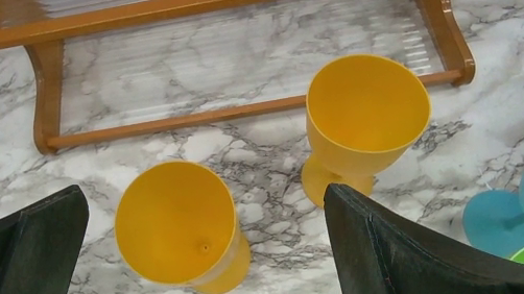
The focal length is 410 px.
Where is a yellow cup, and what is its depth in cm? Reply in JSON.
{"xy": [368, 103], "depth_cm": 33.7}
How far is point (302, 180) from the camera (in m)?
0.441
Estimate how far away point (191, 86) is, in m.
0.509
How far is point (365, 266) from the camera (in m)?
0.110
